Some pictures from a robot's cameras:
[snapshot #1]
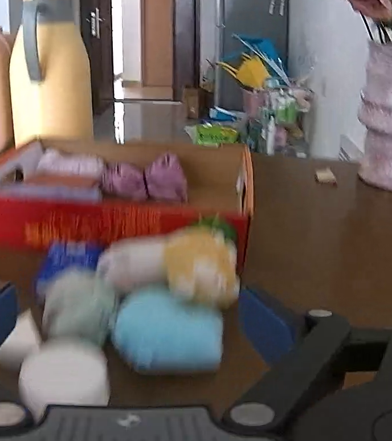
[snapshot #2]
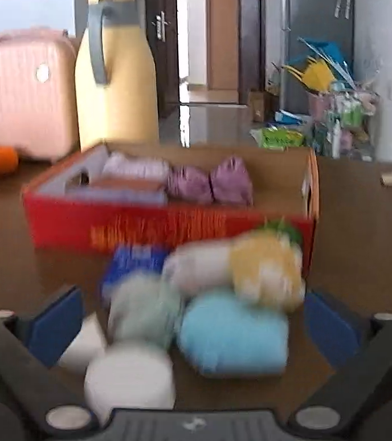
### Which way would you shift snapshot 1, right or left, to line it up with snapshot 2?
right

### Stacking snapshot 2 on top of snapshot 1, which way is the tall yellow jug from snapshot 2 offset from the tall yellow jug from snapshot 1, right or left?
right

